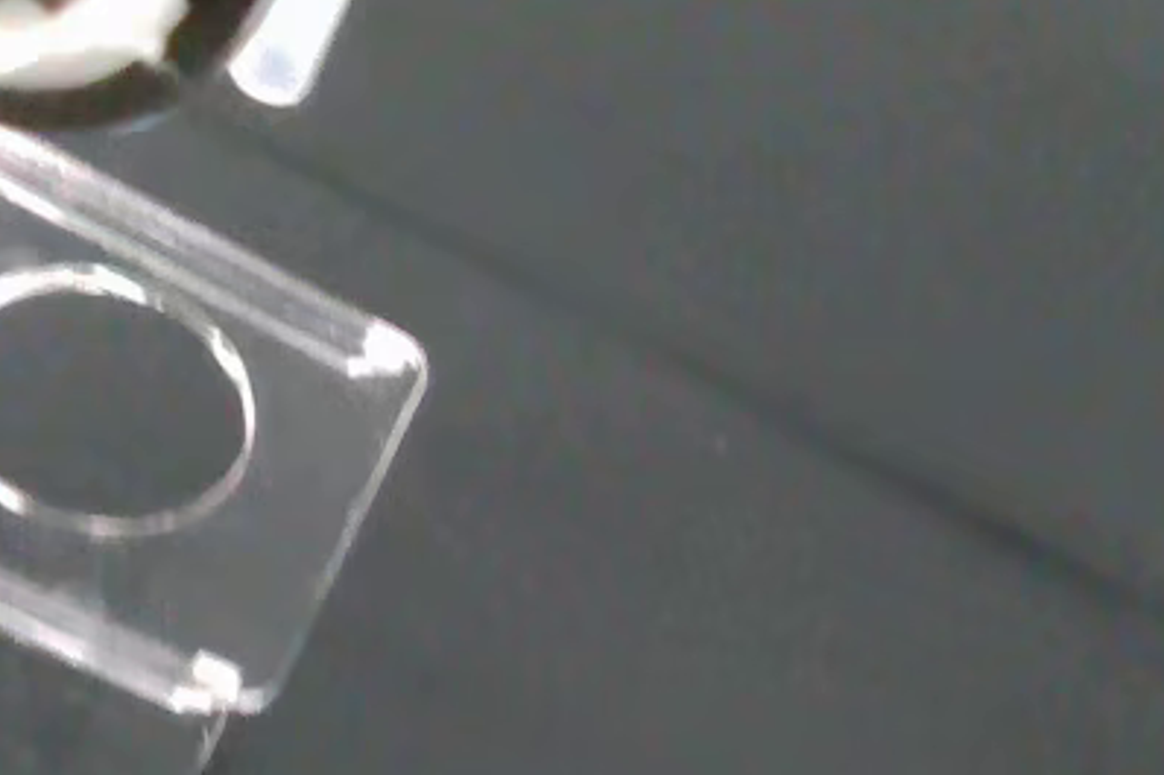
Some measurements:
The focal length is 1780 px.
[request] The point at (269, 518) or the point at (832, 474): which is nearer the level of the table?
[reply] point at (832, 474)
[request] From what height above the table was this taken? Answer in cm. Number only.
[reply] 43.0
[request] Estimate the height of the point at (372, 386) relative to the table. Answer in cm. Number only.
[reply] 18.7
